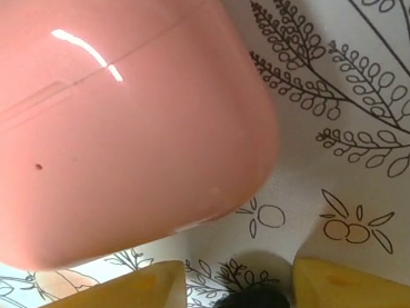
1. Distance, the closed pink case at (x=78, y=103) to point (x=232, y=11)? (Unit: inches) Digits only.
1.1
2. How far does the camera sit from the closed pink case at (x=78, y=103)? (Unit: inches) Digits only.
2.2
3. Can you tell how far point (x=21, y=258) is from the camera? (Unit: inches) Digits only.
3.0
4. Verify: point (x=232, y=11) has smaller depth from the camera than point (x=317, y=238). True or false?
True.
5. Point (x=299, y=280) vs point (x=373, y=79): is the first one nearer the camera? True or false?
False.
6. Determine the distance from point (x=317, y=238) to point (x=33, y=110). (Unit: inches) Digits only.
2.3
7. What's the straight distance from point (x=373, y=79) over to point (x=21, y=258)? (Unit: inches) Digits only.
2.6
